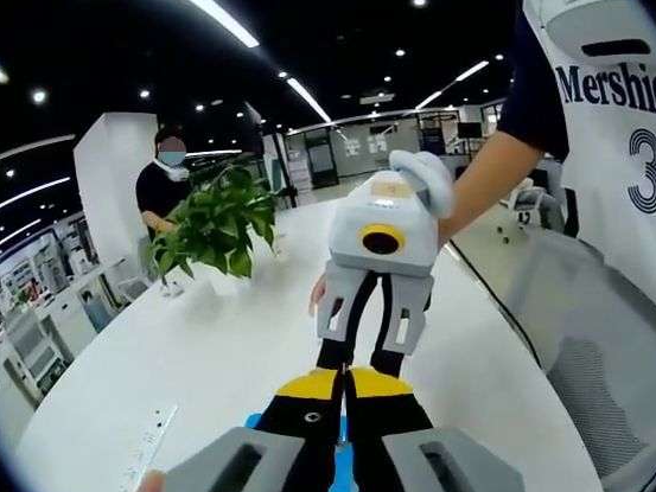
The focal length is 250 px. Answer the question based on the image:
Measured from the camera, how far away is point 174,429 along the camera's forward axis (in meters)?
0.254

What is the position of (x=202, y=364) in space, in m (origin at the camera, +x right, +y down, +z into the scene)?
(-0.251, 0.229, 0.407)

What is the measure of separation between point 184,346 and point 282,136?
18.604 feet

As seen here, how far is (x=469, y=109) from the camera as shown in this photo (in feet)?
15.348

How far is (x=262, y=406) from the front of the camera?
30.0 cm

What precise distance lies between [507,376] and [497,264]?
195.8 centimetres

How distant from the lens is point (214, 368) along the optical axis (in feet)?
1.292

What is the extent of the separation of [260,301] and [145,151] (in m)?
3.168

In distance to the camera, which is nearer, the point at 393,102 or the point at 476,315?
the point at 476,315

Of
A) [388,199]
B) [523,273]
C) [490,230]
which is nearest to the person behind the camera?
[388,199]

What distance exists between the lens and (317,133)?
5311 mm

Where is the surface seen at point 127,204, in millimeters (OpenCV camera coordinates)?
(-2288, -501, 2143)

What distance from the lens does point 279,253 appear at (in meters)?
0.809

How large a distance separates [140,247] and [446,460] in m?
2.640

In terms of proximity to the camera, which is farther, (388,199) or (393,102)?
(393,102)

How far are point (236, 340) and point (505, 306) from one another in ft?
1.731

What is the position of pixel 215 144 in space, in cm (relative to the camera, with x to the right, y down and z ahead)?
(-233.9, -212.1, 450.0)

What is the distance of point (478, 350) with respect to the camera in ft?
0.984

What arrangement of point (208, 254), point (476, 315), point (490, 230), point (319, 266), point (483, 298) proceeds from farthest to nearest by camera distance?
point (490, 230) → point (319, 266) → point (208, 254) → point (483, 298) → point (476, 315)

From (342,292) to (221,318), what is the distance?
1.597 feet

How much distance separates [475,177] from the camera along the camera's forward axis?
0.817 feet

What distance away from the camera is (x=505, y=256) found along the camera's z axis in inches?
72.60

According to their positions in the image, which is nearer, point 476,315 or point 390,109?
point 476,315
